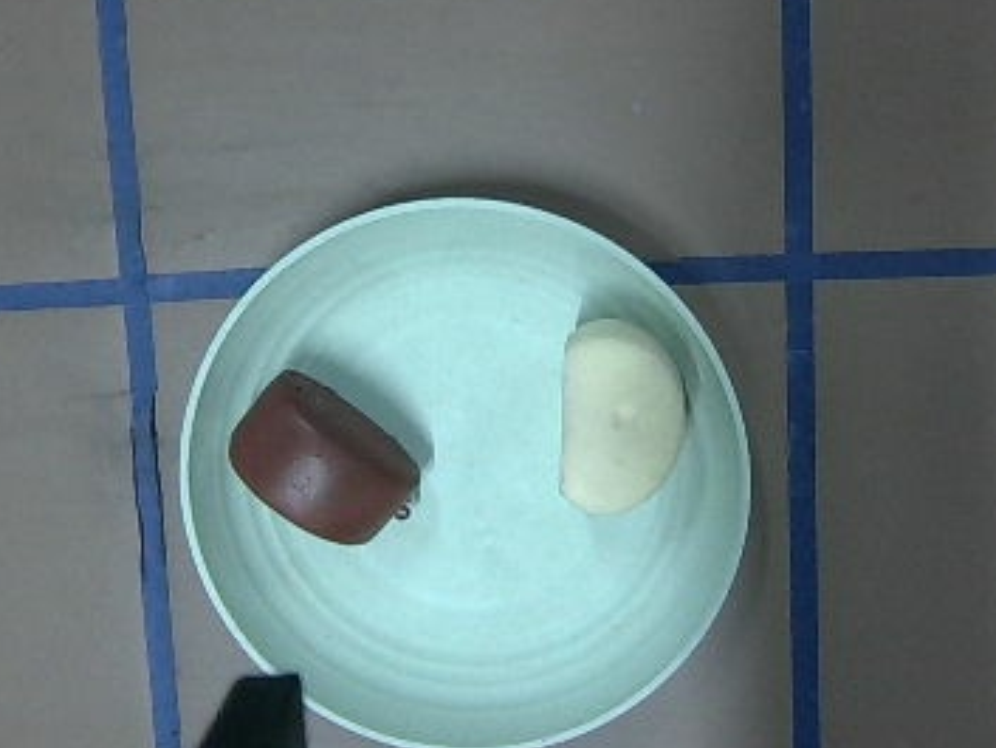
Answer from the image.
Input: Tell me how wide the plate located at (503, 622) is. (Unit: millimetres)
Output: Roughly 199 mm.
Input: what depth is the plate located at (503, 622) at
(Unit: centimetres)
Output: Roughly 48.2 cm.
